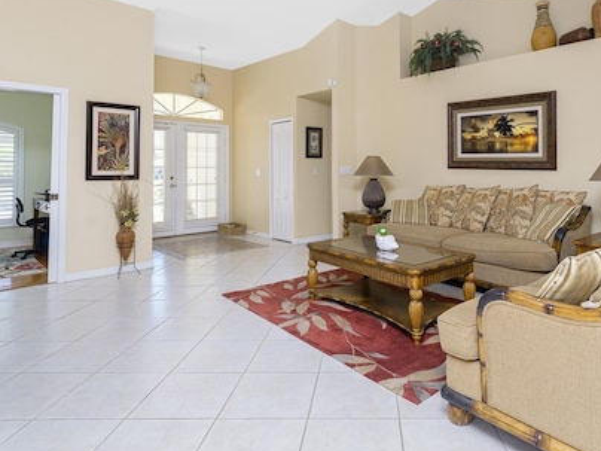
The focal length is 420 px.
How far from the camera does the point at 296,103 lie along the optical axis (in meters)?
6.45

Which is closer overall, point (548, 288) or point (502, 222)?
point (548, 288)

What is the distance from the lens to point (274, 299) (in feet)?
12.7

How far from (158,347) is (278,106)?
4.75 m

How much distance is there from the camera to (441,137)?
196 inches

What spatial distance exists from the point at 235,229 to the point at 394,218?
3.54 metres

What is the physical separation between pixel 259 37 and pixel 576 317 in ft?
19.4

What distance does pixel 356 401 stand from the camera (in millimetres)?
2161

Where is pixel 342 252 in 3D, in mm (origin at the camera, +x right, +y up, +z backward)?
(360, -207, -3353)

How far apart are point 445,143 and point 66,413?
14.3 ft

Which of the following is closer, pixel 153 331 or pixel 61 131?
pixel 153 331

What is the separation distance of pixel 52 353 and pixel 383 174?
381 centimetres

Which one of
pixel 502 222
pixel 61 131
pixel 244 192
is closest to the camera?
pixel 502 222

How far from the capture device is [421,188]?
5293 millimetres

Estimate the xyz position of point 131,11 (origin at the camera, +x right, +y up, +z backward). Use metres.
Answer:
(-1.84, 2.41, -4.87)

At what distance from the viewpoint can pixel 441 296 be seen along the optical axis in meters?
3.65

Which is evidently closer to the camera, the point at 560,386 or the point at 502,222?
the point at 560,386

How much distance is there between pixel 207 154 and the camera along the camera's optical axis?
7.92 metres

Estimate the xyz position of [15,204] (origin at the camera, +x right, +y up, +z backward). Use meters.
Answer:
(-4.18, 0.36, -7.07)

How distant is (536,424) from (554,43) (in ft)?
12.9

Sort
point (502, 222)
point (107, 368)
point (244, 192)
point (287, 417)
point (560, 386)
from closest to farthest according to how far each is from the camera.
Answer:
1. point (560, 386)
2. point (287, 417)
3. point (107, 368)
4. point (502, 222)
5. point (244, 192)

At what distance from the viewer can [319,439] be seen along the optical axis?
1887mm

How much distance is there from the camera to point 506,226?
12.6 ft
